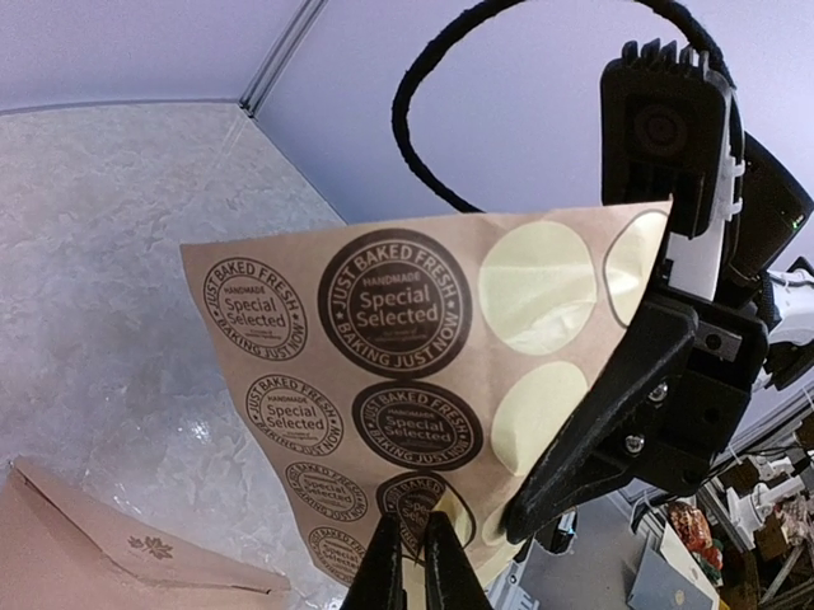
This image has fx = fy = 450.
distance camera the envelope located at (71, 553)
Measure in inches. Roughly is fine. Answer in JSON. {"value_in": 8}
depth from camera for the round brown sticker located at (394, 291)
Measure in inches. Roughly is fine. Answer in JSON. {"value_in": 3}
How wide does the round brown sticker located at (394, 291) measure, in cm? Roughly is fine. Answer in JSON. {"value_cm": 3}
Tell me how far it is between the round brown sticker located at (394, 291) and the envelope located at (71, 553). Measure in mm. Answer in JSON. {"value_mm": 302}
